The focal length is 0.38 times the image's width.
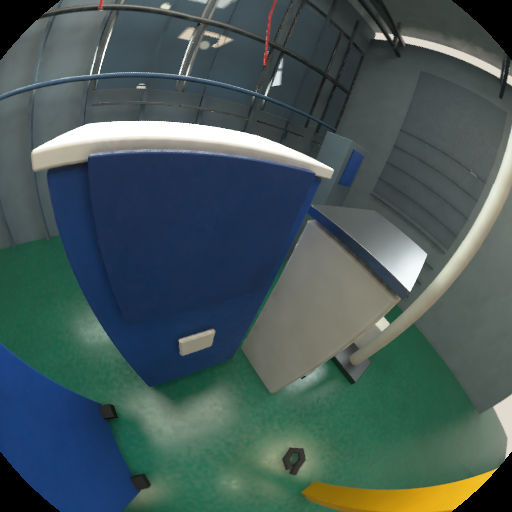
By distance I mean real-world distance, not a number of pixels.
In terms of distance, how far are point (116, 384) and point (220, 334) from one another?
120.6cm

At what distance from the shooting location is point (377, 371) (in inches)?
78.09

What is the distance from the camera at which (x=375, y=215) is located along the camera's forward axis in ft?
4.368

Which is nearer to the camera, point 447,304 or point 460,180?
point 460,180

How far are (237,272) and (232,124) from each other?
3.011 meters

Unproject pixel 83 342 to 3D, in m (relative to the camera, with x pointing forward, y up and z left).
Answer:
(1.270, -0.874, 1.744)

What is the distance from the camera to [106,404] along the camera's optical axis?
90.3cm

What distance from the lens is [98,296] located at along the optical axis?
48.3 cm

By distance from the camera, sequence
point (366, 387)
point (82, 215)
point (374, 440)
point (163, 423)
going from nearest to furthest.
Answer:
1. point (82, 215)
2. point (163, 423)
3. point (374, 440)
4. point (366, 387)

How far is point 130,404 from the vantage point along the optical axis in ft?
3.519

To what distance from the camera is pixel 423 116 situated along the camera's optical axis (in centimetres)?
201.9

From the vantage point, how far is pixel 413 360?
2217 millimetres

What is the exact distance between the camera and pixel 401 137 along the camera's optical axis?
2.575 m

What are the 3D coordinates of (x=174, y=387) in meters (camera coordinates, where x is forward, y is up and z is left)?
(1.360, -1.183, 0.733)

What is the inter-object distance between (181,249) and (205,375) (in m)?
1.566

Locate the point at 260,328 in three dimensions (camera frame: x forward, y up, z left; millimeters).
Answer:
(1510, -592, -37)

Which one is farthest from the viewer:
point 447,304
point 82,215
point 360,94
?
point 360,94

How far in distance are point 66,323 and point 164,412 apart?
1.423 metres

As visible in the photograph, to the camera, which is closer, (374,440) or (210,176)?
(210,176)

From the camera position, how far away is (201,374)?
154.7cm

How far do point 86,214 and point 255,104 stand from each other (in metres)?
3.204

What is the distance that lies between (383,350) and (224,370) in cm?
238.9
